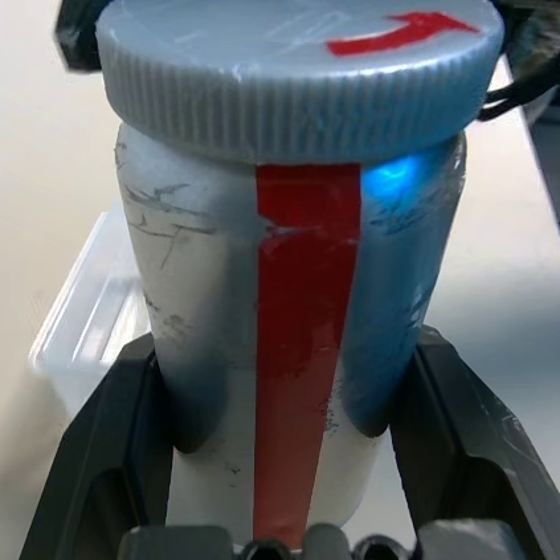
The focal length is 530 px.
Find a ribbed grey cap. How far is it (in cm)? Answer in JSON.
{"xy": [240, 80], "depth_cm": 5.3}
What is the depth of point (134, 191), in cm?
6.9
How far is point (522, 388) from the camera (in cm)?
23.5
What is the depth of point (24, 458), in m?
0.19
